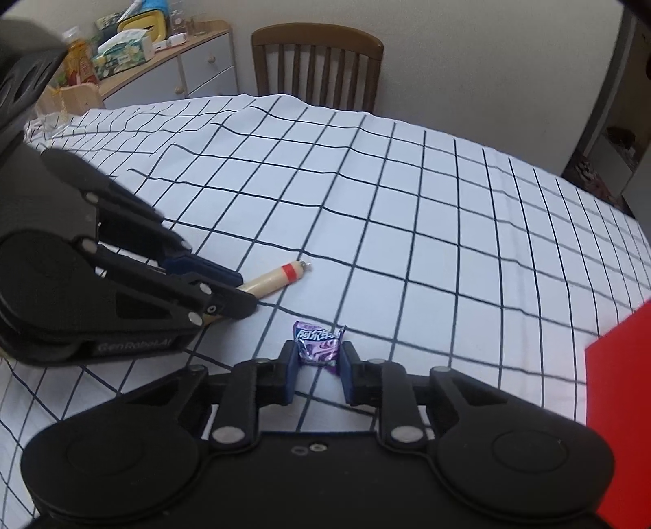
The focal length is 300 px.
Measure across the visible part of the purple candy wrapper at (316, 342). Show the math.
True span ≈ 2.4 cm
Edge pixels: (314, 365), (319, 326)
Apparent span = √((319 − 314)² + (365 − 326)²) = 39 px
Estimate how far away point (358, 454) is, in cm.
5.2
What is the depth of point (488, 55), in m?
0.646
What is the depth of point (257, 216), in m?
0.242
